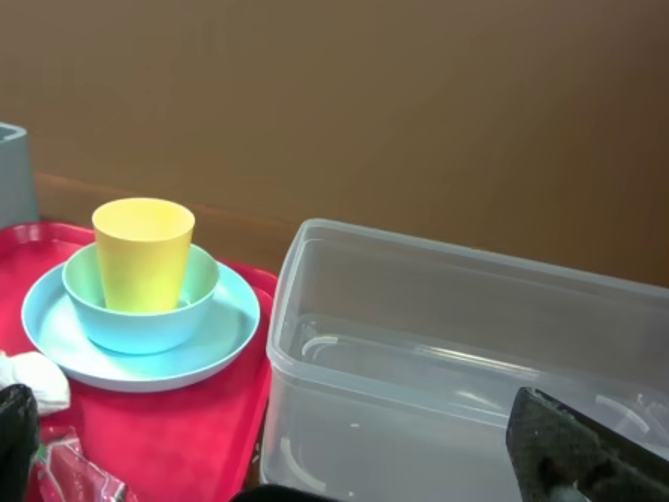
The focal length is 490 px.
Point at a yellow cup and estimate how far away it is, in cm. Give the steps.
Pixel: (142, 226)
Edge pixels: (98, 255), (188, 255)
Span in pixels = 188 - 98 = 90 px
Real span ≈ 6.3 cm
Depth = focal length × real span / span in pixels = 490 × 6.3 / 90 = 34.3 cm
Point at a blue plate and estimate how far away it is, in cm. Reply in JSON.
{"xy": [168, 369], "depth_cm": 34.7}
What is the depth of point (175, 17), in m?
0.56
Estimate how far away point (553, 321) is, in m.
0.39
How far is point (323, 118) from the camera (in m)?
0.58
